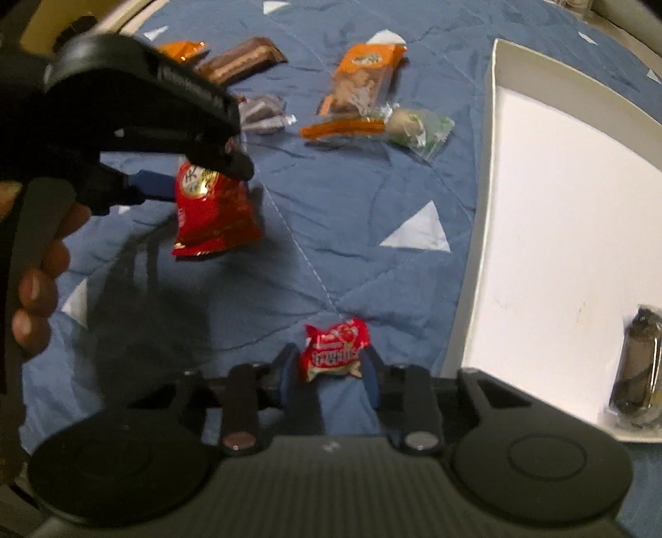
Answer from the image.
By my estimate, point column 339, row 130 is 8 inches from the camera.
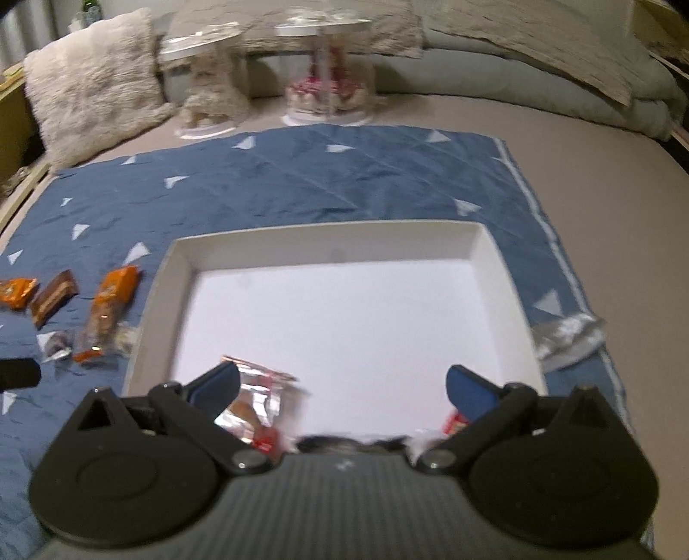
By my estimate, point column 275, row 109 is 26 inches from the camera.
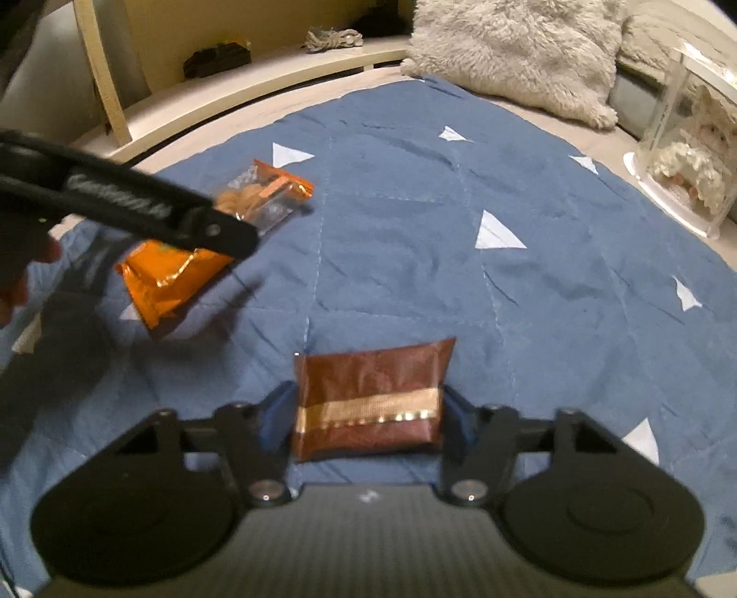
By my estimate, point column 328, row 146 is 11 inches from the camera.
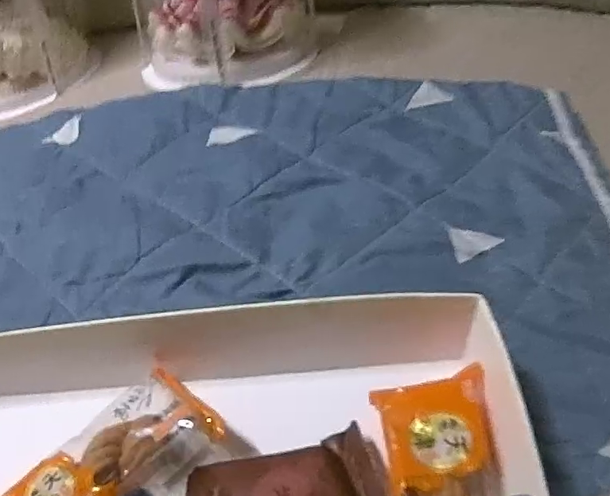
By my estimate, point column 480, row 86 is 21 inches from the camera.
